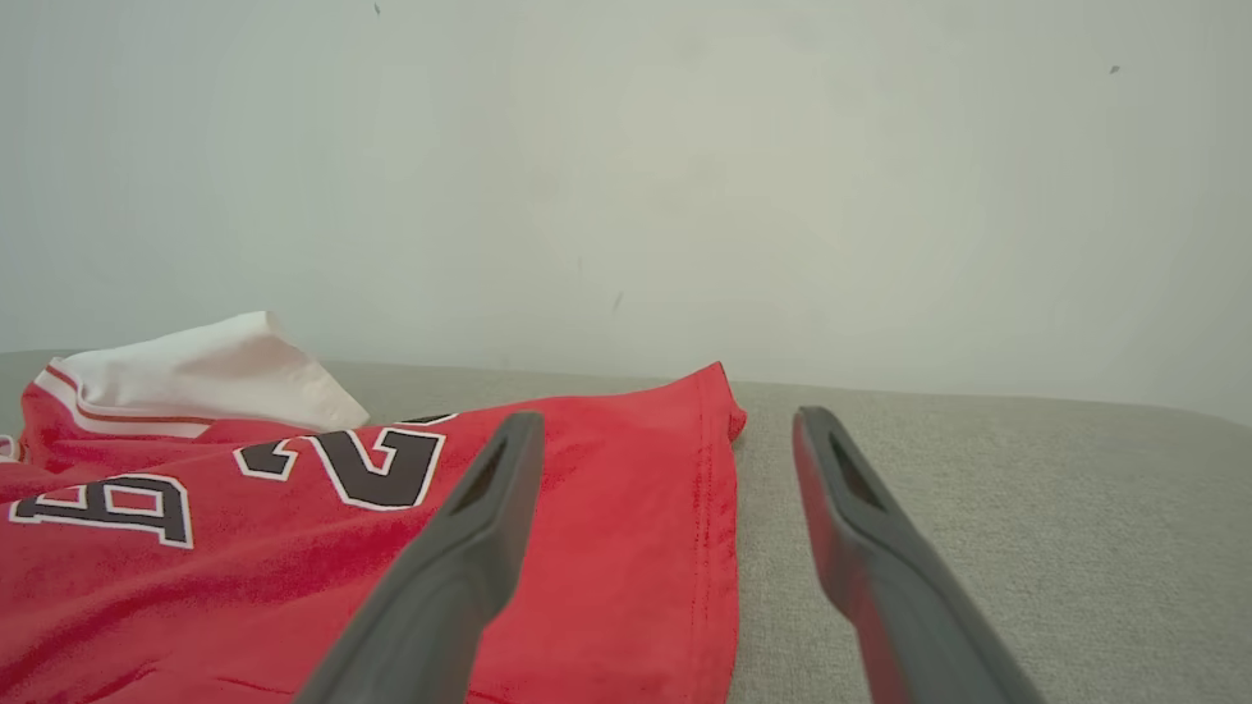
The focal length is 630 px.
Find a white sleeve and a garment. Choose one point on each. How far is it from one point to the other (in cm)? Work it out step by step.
White sleeve: pixel (219, 370), depth ≈ 31.8 cm
Garment: pixel (133, 556), depth ≈ 23.4 cm
Gap in the image plane ≈ 8.2 cm
Depth gap = 31.8 - 23.4 = 8.4 cm
Total distance = √(gap in the image plane² + depth gap²) = √(8.2² + 8.4²) = 11.7 cm
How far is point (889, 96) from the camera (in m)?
0.476
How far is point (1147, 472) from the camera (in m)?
0.339
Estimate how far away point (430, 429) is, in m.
0.306
